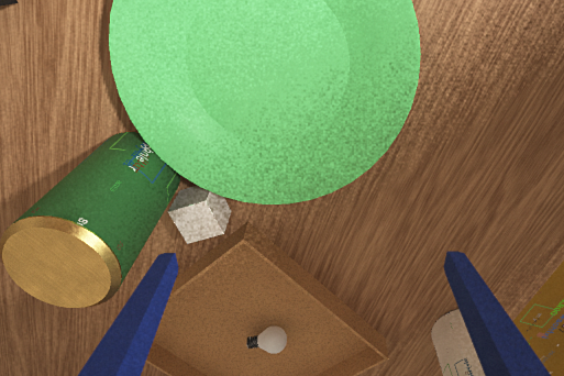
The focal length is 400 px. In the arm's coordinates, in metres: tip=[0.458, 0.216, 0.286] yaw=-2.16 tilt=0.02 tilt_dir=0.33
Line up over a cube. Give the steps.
Cube: at (199, 213)
Spot straight below the gripper: (313, 63)
Offset right in the picture: about -0.087 m
Offset up in the picture: about -0.106 m
Picture right, in the arm's axes = (cos(yaw), sin(yaw)) = (cos(-2.16), sin(-2.16)) = (-0.556, -0.831)
Picture up, in the arm's axes = (-sin(yaw), cos(yaw)) = (0.831, -0.556)
Move = offset right * picture right + offset up * picture up = -0.087 * (-0.556, -0.831) + (-0.106) * (0.831, -0.556) = (-0.040, 0.131) m
New position = tip + move = (0.458, 0.216) + (-0.040, 0.131) = (0.418, 0.347) m
Length of the move = sqrt((-0.040)^2 + 0.131^2) = 0.137 m
Lined up before the move (within 0.02 m)? 0.137 >= 0.02, so no
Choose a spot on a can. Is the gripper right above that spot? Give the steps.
Can: at (90, 224)
Spot straight below the gripper: (313, 63)
Offset right in the picture: about -0.118 m
Offset up in the picture: about -0.057 m
Picture right, in the arm's axes = (cos(yaw), sin(yaw)) = (cos(-2.16), sin(-2.16)) = (-0.556, -0.831)
Picture up, in the arm's axes = (-sin(yaw), cos(yaw)) = (0.831, -0.556)
Move = offset right * picture right + offset up * picture up = -0.118 * (-0.556, -0.831) + (-0.057) * (0.831, -0.556) = (0.018, 0.130) m
New position = tip + move = (0.458, 0.216) + (0.018, 0.130) = (0.476, 0.346) m
Length of the move = sqrt(0.018^2 + 0.130^2) = 0.131 m
Lined up (within 0.02 m)? 0.131 >= 0.02, so no
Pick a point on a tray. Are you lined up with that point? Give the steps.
Tray: at (247, 309)
Spot straight below the gripper: (313, 63)
Offset right in the picture: about -0.066 m
Offset up in the picture: about -0.241 m
Picture right, in the arm's axes = (cos(yaw), sin(yaw)) = (cos(-2.16), sin(-2.16)) = (-0.556, -0.831)
Picture up, in the arm's axes = (-sin(yaw), cos(yaw)) = (0.831, -0.556)
Move = offset right * picture right + offset up * picture up = -0.066 * (-0.556, -0.831) + (-0.241) * (0.831, -0.556) = (-0.164, 0.189) m
New position = tip + move = (0.458, 0.216) + (-0.164, 0.189) = (0.294, 0.405) m
Length of the move = sqrt((-0.164)^2 + 0.189^2) = 0.250 m
Lined up (within 0.02 m)? 0.250 >= 0.02, so no
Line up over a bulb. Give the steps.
Bulb: at (268, 340)
Spot straight below the gripper: (313, 63)
Offset right in the picture: about -0.044 m
Offset up in the picture: about -0.260 m
Picture right, in the arm's axes = (cos(yaw), sin(yaw)) = (cos(-2.16), sin(-2.16)) = (-0.556, -0.831)
Picture up, in the arm's axes = (-sin(yaw), cos(yaw)) = (0.831, -0.556)
Move = offset right * picture right + offset up * picture up = -0.044 * (-0.556, -0.831) + (-0.260) * (0.831, -0.556) = (-0.192, 0.181) m
New position = tip + move = (0.458, 0.216) + (-0.192, 0.181) = (0.266, 0.397) m
Length of the move = sqrt((-0.192)^2 + 0.181^2) = 0.264 m
Lined up before the move (within 0.02 m)? 0.264 >= 0.02, so no
